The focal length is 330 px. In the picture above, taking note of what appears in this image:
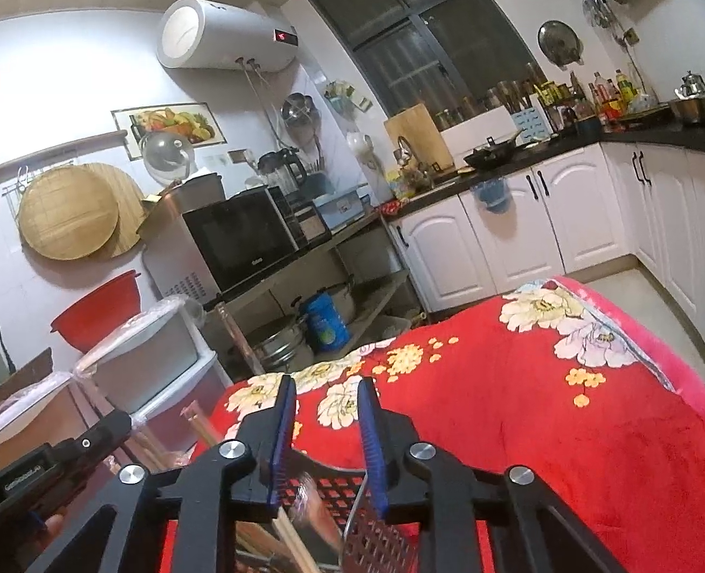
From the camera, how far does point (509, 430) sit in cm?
29.7

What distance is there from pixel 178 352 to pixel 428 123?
1984mm

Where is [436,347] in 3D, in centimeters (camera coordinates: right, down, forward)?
(13.9, 9.9, 52.8)

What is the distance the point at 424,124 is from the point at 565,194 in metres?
1.045

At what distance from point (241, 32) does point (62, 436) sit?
6.189 feet

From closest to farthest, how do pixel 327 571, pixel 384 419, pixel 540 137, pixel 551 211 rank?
1. pixel 384 419
2. pixel 327 571
3. pixel 551 211
4. pixel 540 137

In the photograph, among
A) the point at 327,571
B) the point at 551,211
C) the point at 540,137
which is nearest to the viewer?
the point at 327,571

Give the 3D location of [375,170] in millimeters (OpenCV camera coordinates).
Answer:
(166, -801, 2184)

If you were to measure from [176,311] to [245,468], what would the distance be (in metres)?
0.771

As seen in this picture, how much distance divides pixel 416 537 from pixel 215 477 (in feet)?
0.852

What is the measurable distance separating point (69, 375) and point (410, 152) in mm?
1873

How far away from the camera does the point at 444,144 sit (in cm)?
198.6

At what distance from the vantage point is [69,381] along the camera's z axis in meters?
0.495

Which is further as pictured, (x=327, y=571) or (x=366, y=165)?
(x=366, y=165)

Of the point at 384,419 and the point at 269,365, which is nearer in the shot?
the point at 384,419

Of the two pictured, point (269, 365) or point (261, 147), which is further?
point (261, 147)

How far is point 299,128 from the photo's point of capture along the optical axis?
1.952 m

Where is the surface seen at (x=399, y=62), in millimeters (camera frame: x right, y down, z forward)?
(377, -1663, 2038)

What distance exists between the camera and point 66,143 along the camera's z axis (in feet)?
2.608

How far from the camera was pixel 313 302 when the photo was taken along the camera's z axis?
1.169 metres

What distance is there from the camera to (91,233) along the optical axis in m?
0.831

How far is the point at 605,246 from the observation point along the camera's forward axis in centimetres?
133.0

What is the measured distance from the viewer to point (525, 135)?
5.606 ft
